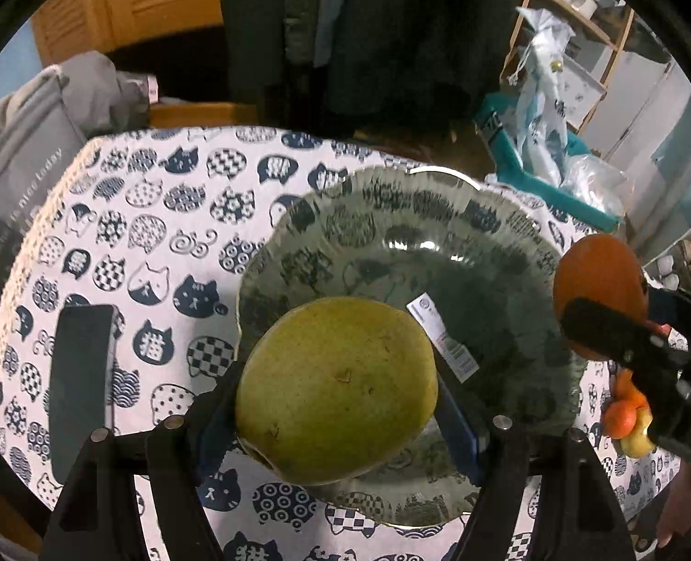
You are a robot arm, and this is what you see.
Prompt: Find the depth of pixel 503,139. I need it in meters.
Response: approx. 0.374 meters

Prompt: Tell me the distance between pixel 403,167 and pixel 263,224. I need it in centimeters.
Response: approx. 14.1 centimeters

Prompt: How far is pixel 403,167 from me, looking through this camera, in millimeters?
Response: approx. 254 millimeters

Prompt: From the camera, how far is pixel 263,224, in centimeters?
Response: approx. 22.6 centimeters

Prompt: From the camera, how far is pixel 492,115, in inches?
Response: approx. 15.5 inches

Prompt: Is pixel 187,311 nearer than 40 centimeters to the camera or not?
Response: yes

